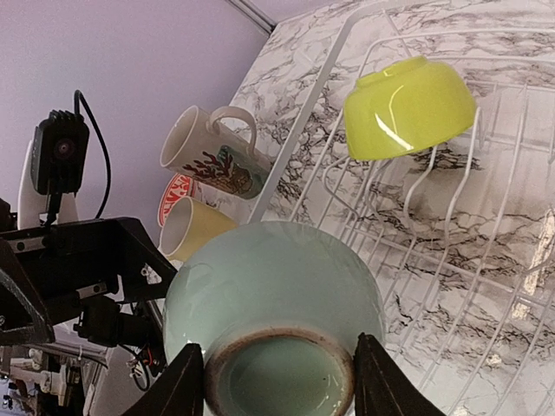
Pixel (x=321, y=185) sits 350 millimetres from the camera.
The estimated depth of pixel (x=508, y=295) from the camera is 164 millimetres.
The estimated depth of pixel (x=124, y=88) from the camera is 579 millimetres.
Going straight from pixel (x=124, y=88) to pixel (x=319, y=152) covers 480 millimetres.
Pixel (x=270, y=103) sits 516 millimetres from the camera.
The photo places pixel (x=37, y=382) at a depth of 869 millimetres.
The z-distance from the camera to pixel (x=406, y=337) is 212 millimetres.
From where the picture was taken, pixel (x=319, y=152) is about 374 millimetres away.
